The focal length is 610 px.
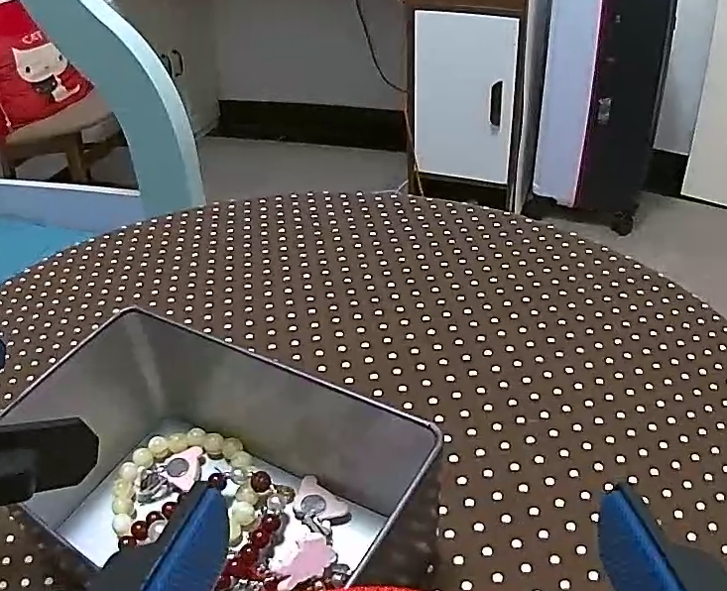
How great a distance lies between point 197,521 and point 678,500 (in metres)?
0.211

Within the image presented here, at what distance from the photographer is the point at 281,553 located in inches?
8.54

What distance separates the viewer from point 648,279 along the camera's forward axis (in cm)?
35.4

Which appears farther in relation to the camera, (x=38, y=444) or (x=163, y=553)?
(x=38, y=444)

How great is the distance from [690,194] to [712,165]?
0.140m

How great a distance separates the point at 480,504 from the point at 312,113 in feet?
7.587

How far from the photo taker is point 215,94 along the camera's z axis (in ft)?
8.240

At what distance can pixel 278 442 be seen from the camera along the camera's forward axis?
24.1cm

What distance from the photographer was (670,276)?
1576mm

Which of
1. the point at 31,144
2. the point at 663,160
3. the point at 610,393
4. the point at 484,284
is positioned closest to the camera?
the point at 610,393

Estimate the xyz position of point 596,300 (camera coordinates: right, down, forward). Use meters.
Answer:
(0.136, 0.002, 0.341)

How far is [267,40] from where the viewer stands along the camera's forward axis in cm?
229.2

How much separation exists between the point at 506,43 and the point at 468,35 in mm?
95

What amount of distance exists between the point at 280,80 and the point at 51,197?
158.3 centimetres

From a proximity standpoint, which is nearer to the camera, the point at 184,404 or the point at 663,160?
the point at 184,404

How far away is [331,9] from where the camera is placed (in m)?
2.118

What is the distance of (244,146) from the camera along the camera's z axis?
2420 mm

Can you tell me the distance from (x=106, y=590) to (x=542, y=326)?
28.3 centimetres

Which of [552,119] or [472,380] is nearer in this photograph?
[472,380]

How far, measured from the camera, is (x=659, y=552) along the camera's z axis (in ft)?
0.276

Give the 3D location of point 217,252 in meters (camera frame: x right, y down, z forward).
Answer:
(-0.098, -0.030, 0.407)

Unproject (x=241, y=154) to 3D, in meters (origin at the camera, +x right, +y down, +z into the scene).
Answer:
(-0.487, -0.562, 2.364)

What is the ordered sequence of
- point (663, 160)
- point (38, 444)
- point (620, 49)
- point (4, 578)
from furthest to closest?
point (663, 160)
point (620, 49)
point (4, 578)
point (38, 444)
